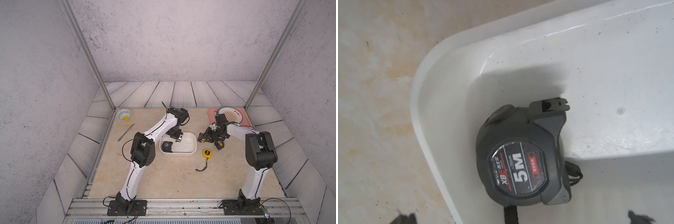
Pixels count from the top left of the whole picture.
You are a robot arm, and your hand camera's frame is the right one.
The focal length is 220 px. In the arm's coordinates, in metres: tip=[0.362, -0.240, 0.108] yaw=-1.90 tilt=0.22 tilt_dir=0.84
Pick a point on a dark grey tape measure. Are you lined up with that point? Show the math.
Dark grey tape measure: at (518, 157)
Where the gripper would land: (529, 146)
Gap right in the image ≈ -0.007 m
Gap up in the image ≈ -0.008 m
Image right, in the arm's axes = (cos(yaw), sin(yaw)) = (cos(-1.90), sin(-1.90)) = (-0.323, -0.946)
Image up, in the arm's axes = (-sin(yaw), cos(yaw)) = (0.946, -0.323)
Move = gap right * image right + gap up * image up = -0.007 * (-0.323, -0.946) + (-0.008) * (0.946, -0.323) = (-0.005, 0.009) m
Target = tip + move = (0.362, -0.240) + (-0.005, 0.009) = (0.357, -0.231) m
Distance to move = sqrt((-0.005)^2 + 0.009^2) = 0.010 m
Lined up (within 0.02 m)? 0.010 < 0.02, so yes
